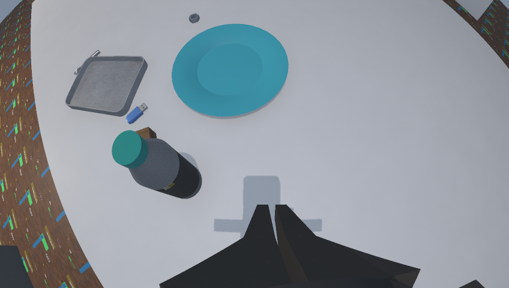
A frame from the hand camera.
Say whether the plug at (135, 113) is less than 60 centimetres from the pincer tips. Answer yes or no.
Yes.

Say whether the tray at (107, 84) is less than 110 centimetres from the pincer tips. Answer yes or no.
Yes.

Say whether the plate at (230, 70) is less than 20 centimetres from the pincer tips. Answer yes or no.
No.

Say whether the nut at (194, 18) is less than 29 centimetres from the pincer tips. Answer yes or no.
No.

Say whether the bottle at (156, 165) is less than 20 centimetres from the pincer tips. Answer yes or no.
Yes.

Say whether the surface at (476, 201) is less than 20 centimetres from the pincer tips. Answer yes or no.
No.

